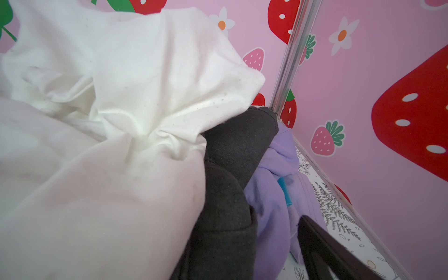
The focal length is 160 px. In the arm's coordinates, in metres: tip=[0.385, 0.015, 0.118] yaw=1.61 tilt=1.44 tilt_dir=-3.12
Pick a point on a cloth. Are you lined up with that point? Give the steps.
Cloth: pixel (142, 80)
Spot straight below the gripper: (219, 226)
Offset right in the picture ≈ -0.059 m
Offset up in the picture ≈ 0.058 m
Picture right, in the arm's axes = (cos(yaw), sin(yaw)) = (cos(1.61), sin(1.61)) = (-0.039, 0.999)
Picture up, in the arm's axes = (-sin(yaw), cos(yaw)) = (-0.999, -0.039)
Move = offset right * picture right + offset up * picture up = -0.059 * (-0.039, 0.999) + 0.058 * (-0.999, -0.039) = (-0.056, -0.061) m
Goal = tip + move = (0.385, 0.015) + (-0.056, -0.061) = (0.329, -0.046) m
Length of the move = sqrt((-0.056)^2 + (-0.061)^2) = 0.083 m
Lined up (within 0.02 m)? 0.083 >= 0.02, so no
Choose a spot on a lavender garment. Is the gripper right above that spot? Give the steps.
Lavender garment: pixel (277, 217)
Spot straight below the gripper: (219, 226)
Offset right in the picture ≈ 0.065 m
Offset up in the picture ≈ 0.038 m
Picture right, in the arm's axes = (cos(yaw), sin(yaw)) = (cos(1.61), sin(1.61)) = (-0.039, 0.999)
Picture up, in the arm's axes = (-sin(yaw), cos(yaw)) = (-0.999, -0.039)
Move = offset right * picture right + offset up * picture up = 0.065 * (-0.039, 0.999) + 0.038 * (-0.999, -0.039) = (-0.040, 0.063) m
Goal = tip + move = (0.385, 0.015) + (-0.040, 0.063) = (0.345, 0.078) m
Length of the move = sqrt((-0.040)^2 + 0.063^2) = 0.075 m
Lined up (within 0.02 m)? 0.075 >= 0.02, so no
